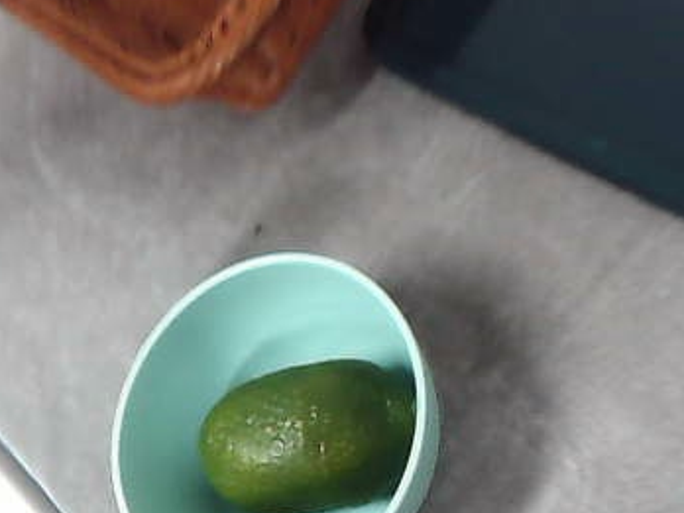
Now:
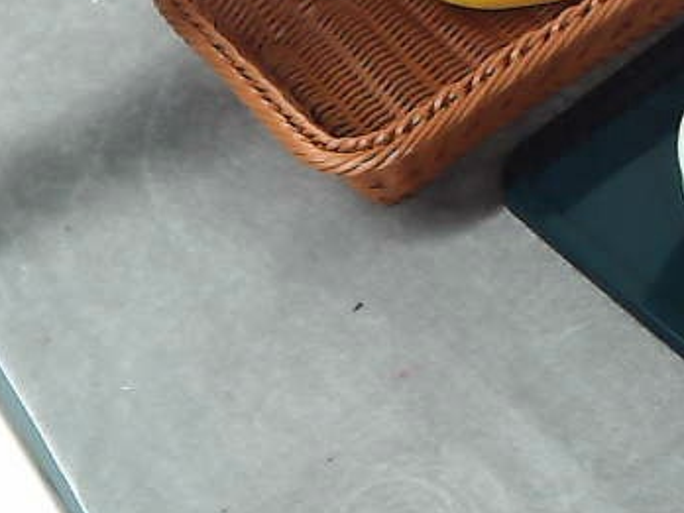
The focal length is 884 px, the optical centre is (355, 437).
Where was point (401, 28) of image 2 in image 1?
out of view
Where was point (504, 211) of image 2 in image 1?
[380, 74]
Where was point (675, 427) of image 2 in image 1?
[598, 257]
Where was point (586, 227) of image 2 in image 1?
[463, 61]
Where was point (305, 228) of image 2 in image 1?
[192, 163]
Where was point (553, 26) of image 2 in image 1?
out of view
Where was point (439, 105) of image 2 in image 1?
out of view
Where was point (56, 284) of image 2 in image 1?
out of view
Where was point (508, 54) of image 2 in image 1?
out of view
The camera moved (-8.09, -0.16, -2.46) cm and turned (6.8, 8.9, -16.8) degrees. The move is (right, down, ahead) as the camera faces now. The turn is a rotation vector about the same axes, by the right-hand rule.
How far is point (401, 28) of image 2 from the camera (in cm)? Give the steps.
Match in image 1: out of view, so can't triangulate
Depth: about 46.9 cm
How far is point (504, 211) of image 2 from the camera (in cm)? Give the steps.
Match in image 1: (380, 74)
Lens distortion: small
Without the rotation = (380, 74) rotated by (-6.8, -8.9, 16.8) degrees = (331, 192)
Shift in x = 331 - 504 = -173 px
Pixels from centre = 331 - 355 = -24 px
Depth = (focal length * move right - pixels from centre * move ahead) / shift = (884 * (-8.09) - (-24) * (-2.46)) / (-173) = (-7151.56 - 59.04) / (-173) = -7210.6 / (-173) = 41.7 cm
